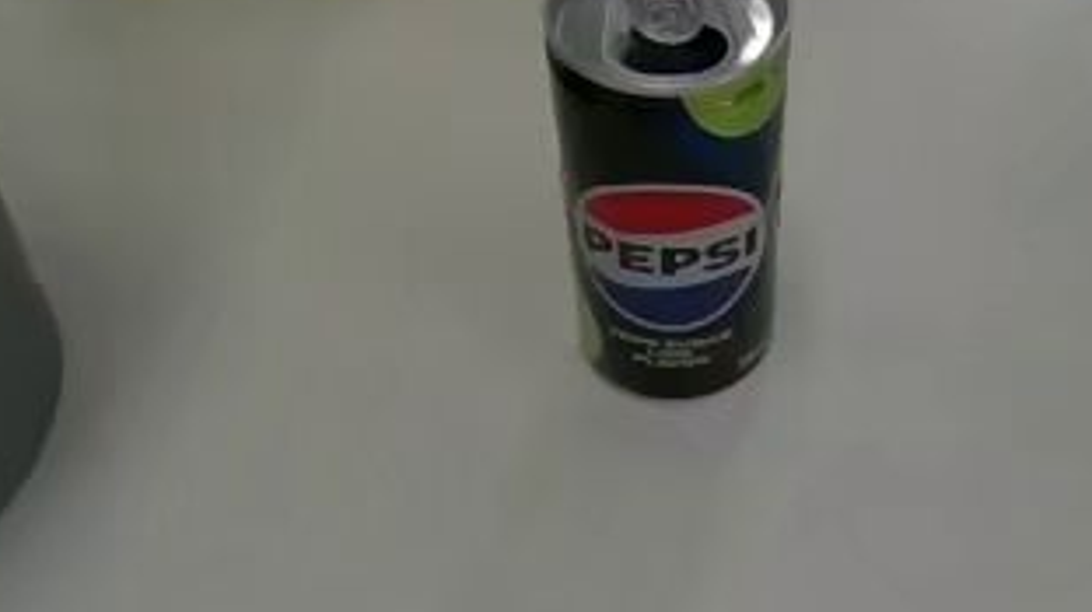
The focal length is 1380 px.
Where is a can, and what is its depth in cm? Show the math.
Location: (677, 166)
Opposite edges: (561, 167), (778, 167)
Span in pixels = 778 - 561 = 217 px
Actual span: about 4.8 cm
Depth = focal length * actual span / span in pixels = 1380 * 4.8 / 217 = 30.5 cm
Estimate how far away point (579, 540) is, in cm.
33.8
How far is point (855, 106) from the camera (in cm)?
42.3
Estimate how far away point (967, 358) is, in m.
0.370
